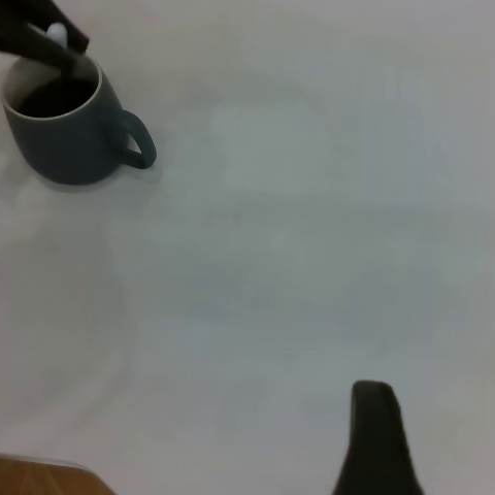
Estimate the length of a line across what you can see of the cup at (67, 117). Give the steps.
Actual span ≈ 8.9 cm
Edges: (12, 133), (119, 104)
Span in pixels = √((119 - 12)² + (133 - 104)²) = 111 px
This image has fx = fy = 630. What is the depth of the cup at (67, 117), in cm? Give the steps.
Depth = focal length × actual span / span in pixels = 630 × 8.9 / 111 = 50.5 cm
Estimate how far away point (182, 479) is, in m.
0.440
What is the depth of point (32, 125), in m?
0.498
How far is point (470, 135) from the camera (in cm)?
59.6
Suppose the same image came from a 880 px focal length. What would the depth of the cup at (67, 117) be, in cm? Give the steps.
Depth = focal length × actual span / span in pixels = 880 × 8.9 / 111 = 70.6 cm
